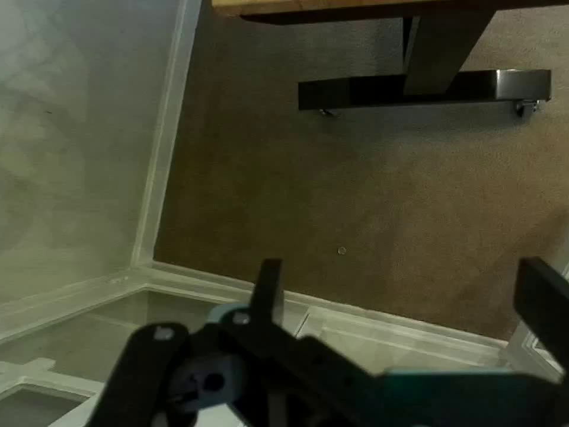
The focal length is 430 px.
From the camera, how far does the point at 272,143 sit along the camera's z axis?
48.97 inches

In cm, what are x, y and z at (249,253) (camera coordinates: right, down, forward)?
(-9.8, 11.6, 126.8)

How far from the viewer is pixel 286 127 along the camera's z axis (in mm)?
1234

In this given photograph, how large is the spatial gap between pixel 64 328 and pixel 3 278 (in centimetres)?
14.3

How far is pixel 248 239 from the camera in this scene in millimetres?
1267

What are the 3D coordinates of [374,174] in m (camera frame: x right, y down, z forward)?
(0.247, -0.108, 1.175)

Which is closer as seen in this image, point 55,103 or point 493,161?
point 55,103

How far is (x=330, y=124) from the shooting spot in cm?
120.6

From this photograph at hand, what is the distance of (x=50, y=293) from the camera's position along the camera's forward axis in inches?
37.62

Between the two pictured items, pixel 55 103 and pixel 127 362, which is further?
pixel 55 103

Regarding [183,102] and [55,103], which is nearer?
[55,103]

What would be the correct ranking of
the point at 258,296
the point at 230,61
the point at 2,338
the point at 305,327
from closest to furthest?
the point at 258,296, the point at 2,338, the point at 305,327, the point at 230,61

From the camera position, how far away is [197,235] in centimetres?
130.3

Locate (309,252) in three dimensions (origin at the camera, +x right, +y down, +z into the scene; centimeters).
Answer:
(7.3, 11.2, 122.5)

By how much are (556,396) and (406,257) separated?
1.13 m

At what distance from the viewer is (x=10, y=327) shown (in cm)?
81.3

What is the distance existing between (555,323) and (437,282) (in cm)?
108.9

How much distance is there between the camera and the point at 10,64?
75.0 centimetres

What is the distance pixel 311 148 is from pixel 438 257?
1.516 ft

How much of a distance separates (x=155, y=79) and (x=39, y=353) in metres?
0.69

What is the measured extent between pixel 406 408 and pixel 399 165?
1.14 metres

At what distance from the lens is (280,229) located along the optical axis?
124.3 cm

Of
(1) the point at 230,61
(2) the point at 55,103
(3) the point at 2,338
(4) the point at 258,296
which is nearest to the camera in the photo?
(4) the point at 258,296
